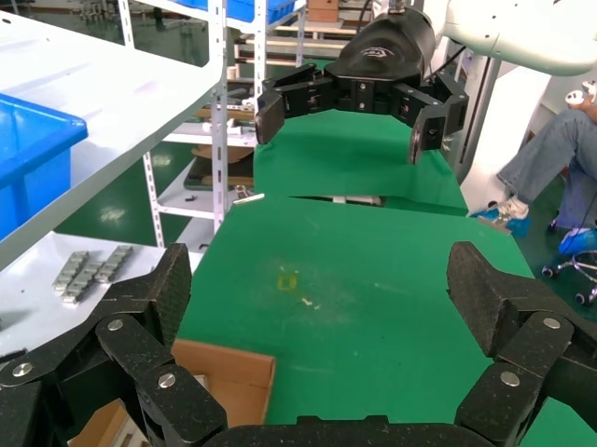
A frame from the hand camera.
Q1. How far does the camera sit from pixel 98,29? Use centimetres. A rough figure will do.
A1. The camera is 444 cm from pixel 98,29.

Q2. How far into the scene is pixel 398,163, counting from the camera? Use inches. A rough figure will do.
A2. 55 in from the camera.

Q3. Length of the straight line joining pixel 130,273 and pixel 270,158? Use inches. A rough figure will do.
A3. Straight line: 28 in.

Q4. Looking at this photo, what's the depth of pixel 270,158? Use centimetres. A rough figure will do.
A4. 143 cm, roughly.

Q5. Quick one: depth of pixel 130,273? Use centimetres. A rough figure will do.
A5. Around 85 cm.

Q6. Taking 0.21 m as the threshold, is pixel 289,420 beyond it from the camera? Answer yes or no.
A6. Yes.

